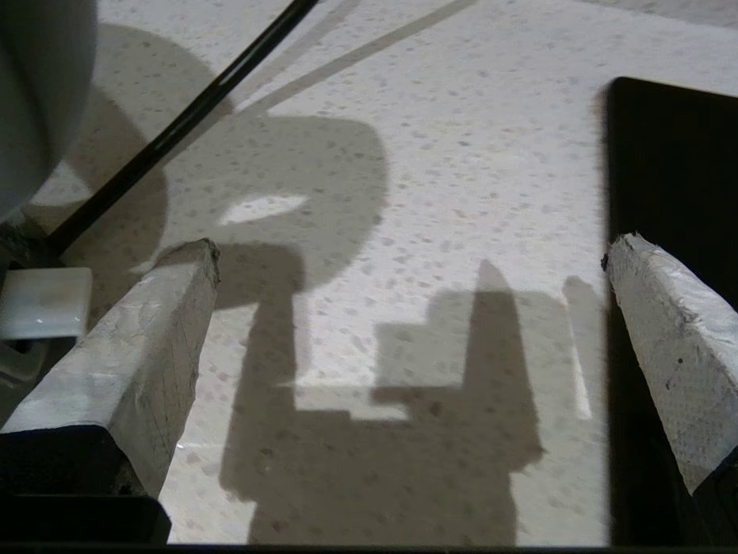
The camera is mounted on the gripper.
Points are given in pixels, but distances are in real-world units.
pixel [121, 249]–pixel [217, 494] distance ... 9.0 cm
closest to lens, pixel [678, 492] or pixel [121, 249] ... pixel [678, 492]
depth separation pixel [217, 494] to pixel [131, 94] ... 6.2 cm
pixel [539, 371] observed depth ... 17.1 cm
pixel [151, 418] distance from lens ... 8.3 cm
